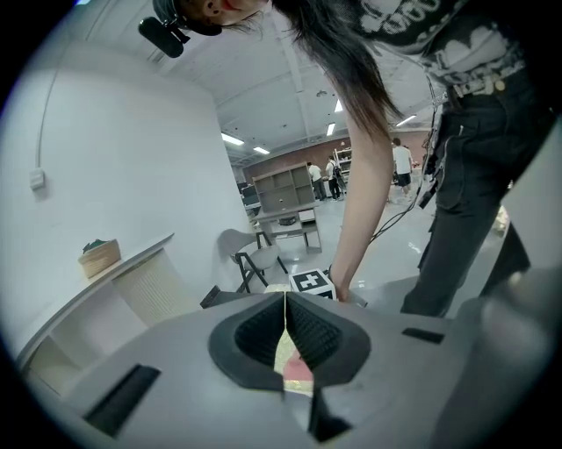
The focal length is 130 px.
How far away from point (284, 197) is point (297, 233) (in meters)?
0.632

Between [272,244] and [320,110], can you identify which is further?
[320,110]

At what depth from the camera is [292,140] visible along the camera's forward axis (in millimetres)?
4600

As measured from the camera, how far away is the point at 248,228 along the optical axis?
2044 millimetres

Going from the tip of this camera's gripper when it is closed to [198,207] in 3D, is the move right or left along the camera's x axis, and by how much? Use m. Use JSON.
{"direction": "left", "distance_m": 0.836}

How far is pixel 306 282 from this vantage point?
0.703ft

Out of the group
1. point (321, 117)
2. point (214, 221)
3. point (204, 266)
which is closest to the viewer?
point (204, 266)

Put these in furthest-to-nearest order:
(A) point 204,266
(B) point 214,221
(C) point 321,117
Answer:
(C) point 321,117
(B) point 214,221
(A) point 204,266

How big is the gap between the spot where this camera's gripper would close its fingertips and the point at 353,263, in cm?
16.6

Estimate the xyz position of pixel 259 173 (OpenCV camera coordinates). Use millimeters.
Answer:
(-907, -2137, 5196)

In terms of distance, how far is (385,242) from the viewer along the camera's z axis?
66.85 inches

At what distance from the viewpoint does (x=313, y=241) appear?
2.301 m

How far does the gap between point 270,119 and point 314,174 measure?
265.4 cm

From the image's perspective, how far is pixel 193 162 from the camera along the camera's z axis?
1.183 metres

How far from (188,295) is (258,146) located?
16.395ft

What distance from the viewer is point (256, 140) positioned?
13.967 ft

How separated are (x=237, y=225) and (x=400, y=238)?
2.443 m

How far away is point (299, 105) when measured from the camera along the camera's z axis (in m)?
2.593

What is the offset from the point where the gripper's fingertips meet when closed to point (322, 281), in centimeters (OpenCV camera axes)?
(6.1, 4.3, 9.8)

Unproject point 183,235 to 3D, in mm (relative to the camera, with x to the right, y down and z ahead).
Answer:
(-843, 89, 983)

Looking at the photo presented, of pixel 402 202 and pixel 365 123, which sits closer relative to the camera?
pixel 365 123

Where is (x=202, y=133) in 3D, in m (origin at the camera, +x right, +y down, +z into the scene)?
(-0.986, -1.143, 1.315)

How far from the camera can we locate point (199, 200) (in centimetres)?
122.4

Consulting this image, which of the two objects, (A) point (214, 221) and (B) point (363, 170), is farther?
(A) point (214, 221)

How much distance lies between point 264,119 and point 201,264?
12.162ft

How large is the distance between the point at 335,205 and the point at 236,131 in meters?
3.747

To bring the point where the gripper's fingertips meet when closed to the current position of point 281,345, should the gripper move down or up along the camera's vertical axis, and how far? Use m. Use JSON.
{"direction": "down", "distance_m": 0.267}
